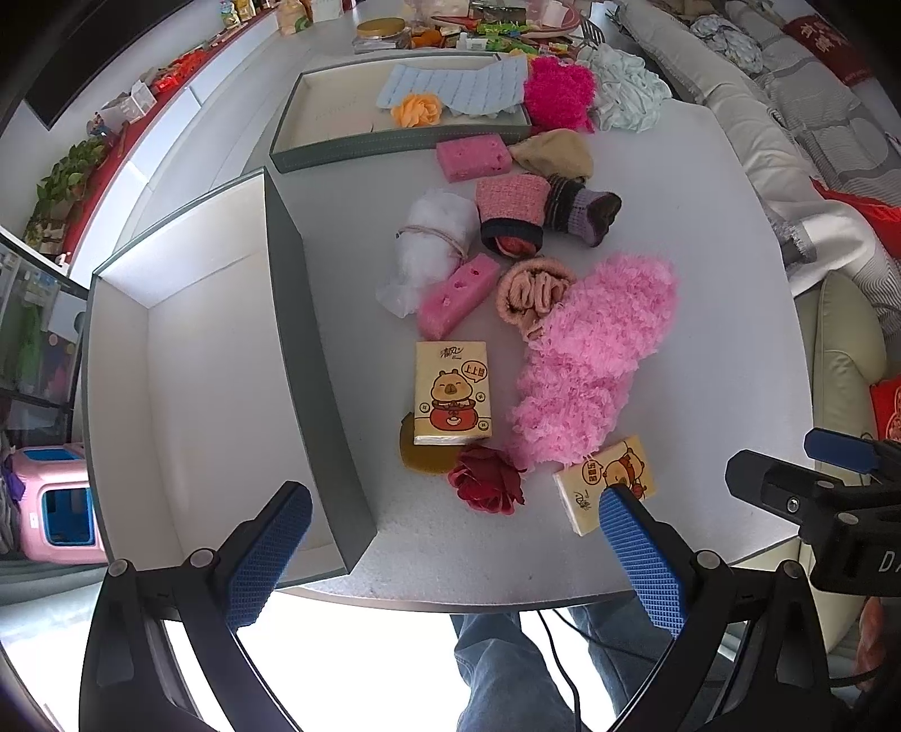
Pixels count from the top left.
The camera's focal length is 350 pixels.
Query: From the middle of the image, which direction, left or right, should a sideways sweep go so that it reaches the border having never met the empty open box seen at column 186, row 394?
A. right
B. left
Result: A
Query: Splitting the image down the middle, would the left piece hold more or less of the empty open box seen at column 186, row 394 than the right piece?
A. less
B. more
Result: B
